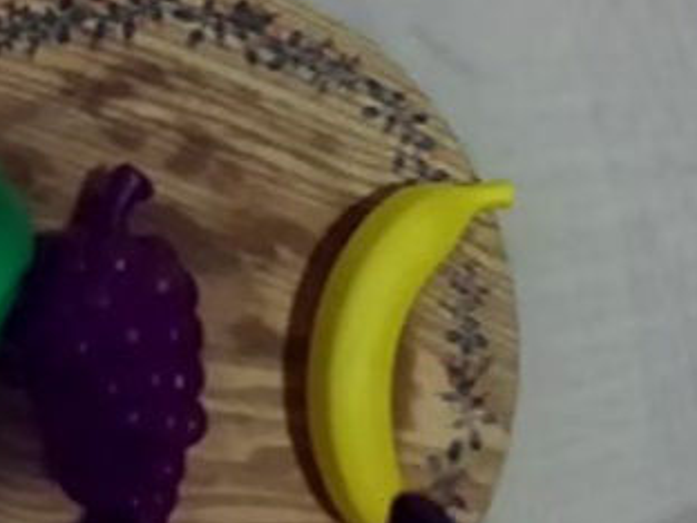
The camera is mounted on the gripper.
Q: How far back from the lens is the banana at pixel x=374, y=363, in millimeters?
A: Approximately 323 mm.
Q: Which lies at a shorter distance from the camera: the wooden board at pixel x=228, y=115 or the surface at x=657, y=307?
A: The wooden board at pixel x=228, y=115 is closer.
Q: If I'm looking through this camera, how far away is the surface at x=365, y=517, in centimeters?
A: About 32.7 cm from the camera.
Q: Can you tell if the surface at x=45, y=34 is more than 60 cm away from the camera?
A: no
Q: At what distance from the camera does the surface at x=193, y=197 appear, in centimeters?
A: Looks like 34.0 cm.
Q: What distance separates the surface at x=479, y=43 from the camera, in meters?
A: Somewhere near 0.388 m.
